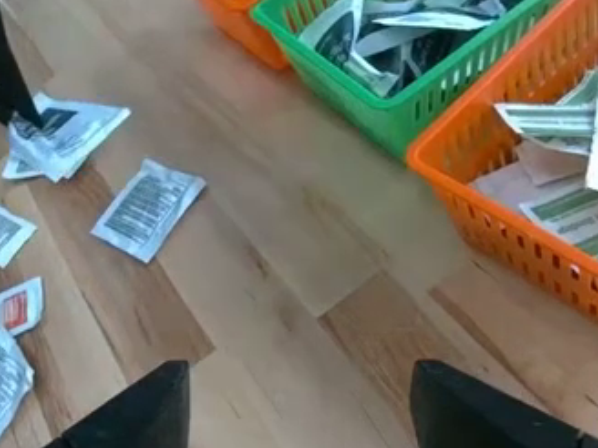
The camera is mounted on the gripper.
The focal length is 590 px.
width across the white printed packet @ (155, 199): 5.6 centimeters.
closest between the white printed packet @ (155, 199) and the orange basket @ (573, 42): The orange basket.
